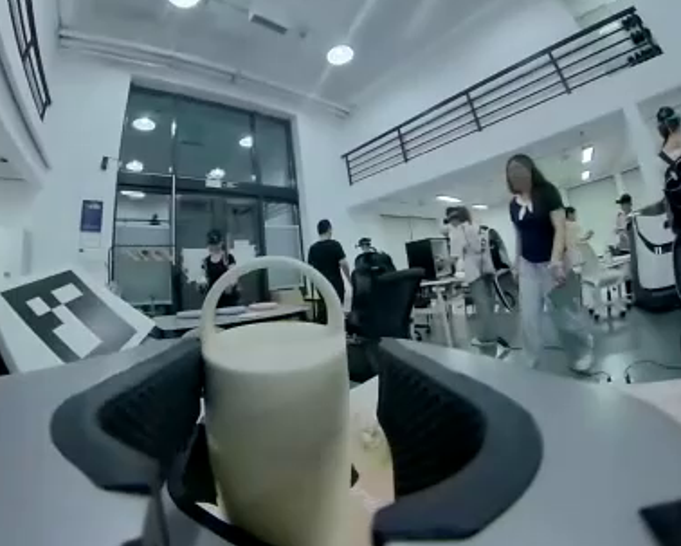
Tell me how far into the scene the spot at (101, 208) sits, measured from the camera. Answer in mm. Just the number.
2936
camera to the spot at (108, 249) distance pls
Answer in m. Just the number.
3.040
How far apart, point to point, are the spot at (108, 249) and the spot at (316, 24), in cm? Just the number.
526.9
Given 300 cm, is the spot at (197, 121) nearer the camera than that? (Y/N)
N
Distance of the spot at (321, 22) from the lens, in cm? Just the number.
364.7
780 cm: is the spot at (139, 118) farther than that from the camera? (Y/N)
N
